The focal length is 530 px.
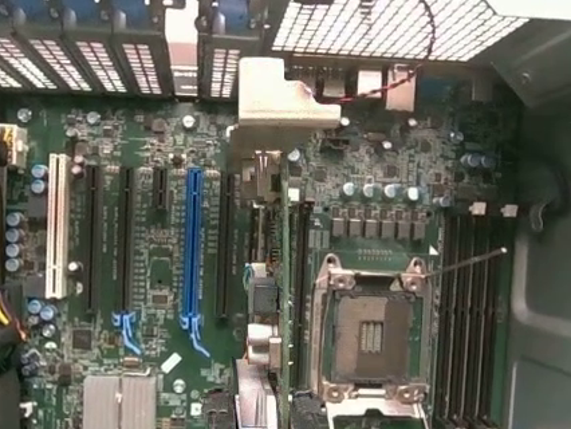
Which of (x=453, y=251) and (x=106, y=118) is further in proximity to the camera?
(x=453, y=251)

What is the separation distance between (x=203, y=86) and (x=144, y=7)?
8.6cm

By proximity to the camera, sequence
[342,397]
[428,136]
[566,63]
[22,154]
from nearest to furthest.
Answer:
[566,63], [22,154], [342,397], [428,136]

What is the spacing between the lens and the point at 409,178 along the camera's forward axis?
0.347 metres

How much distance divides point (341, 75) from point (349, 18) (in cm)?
7.1

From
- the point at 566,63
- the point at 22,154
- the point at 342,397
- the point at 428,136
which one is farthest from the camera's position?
the point at 428,136

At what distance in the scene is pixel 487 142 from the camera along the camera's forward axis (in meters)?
0.357

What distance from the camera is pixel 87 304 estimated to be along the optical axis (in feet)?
0.991

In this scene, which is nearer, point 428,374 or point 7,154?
point 7,154

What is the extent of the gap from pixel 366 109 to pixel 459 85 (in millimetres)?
59

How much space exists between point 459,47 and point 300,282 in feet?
0.514

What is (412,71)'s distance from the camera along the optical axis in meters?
0.319

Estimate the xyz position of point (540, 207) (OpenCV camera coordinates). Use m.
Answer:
(0.153, -0.004, 0.335)

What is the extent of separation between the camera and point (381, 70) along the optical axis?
318 mm

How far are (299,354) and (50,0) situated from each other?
234 mm

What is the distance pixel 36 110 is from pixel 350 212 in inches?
7.99

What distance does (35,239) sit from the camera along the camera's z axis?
0.308 meters

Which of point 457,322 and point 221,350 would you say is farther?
point 457,322

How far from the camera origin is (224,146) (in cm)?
33.0

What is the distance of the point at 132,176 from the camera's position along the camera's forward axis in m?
0.311

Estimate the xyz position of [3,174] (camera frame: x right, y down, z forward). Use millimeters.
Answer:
(-169, -24, 303)

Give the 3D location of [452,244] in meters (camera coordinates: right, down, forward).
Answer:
(0.106, 0.020, 0.348)

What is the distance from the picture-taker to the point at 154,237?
0.319 meters
